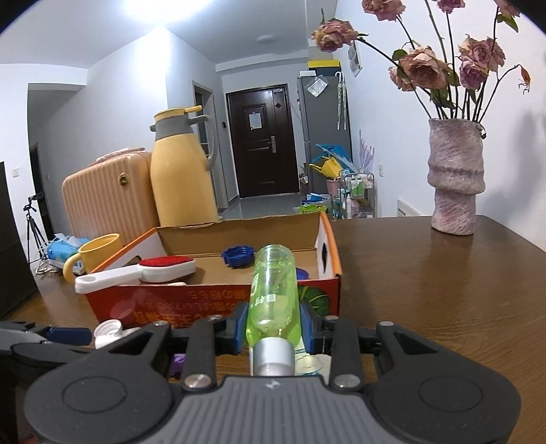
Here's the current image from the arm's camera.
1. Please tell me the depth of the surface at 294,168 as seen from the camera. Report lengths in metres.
4.421 m
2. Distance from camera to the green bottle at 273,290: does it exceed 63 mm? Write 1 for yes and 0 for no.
1
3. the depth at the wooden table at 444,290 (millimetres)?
279 mm
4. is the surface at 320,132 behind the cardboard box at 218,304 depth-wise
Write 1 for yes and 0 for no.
1
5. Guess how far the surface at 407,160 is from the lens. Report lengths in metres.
1.154 m
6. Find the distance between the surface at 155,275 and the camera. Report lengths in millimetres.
304 mm
